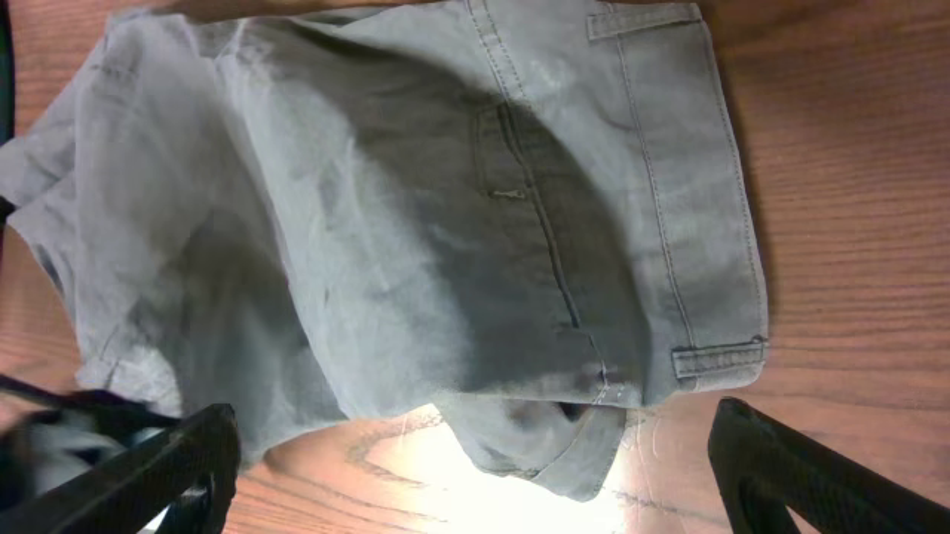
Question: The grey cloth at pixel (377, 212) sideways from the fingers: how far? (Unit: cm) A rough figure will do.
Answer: left: 4

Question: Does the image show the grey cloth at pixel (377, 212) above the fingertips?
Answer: yes

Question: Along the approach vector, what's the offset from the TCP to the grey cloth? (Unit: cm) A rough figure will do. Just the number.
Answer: 11

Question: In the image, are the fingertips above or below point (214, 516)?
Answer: above

